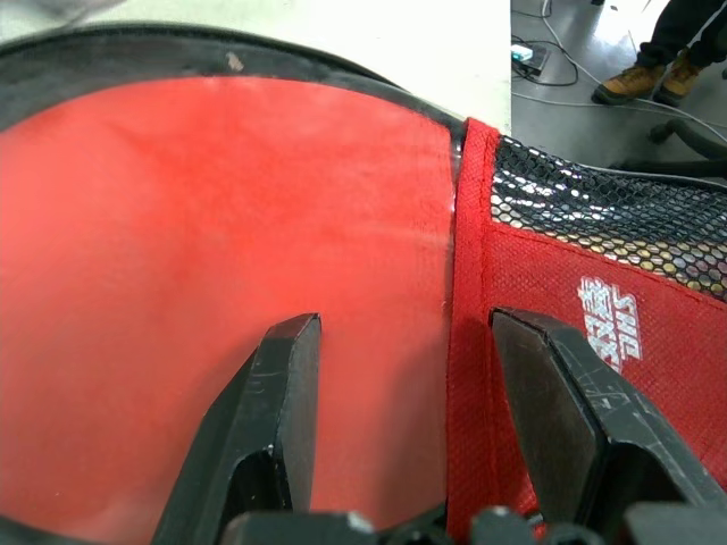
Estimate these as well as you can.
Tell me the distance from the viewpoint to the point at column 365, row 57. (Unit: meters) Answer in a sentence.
The point at column 365, row 57 appears at a camera distance of 0.179 meters.

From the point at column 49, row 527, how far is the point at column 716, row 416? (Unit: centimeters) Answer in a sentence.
In the real scene, the point at column 49, row 527 and the point at column 716, row 416 are separated by 14.9 centimeters, point to point.

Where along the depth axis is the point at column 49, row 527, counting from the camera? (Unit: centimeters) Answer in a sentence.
In this image, the depth of the point at column 49, row 527 is roughly 8.3 centimeters.

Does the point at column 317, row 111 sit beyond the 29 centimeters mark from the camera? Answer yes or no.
No

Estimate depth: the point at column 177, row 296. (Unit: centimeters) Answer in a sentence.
The z-distance from the camera to the point at column 177, row 296 is 11.1 centimeters.

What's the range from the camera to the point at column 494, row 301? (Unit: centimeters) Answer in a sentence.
The point at column 494, row 301 has a depth from the camera of 11.6 centimeters.

